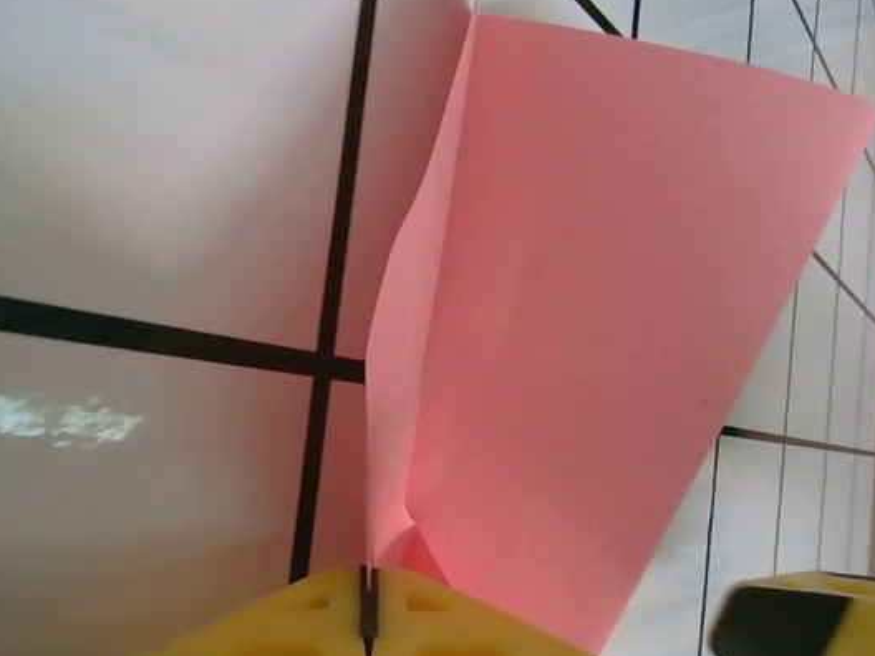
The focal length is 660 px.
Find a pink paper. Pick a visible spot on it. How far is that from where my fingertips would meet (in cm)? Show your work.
Where the fingertips would meet: at (369, 601), depth ≈ 9.4 cm
Pink paper: at (615, 222), depth ≈ 12.1 cm
Forward = object depth − fingertip depth = 12.1 − 9.4 = 2.7 cm
Right of the fingertips ≈ 4.6 cm
Down from the fingertips ≈ -6.0 cm
Distance = √(forward² + right² + down²) = √(2.7² + 4.6² + (-6.0)²) = 8.0 cm
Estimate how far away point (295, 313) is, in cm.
10.2
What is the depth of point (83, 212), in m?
0.079
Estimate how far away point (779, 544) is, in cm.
31.7
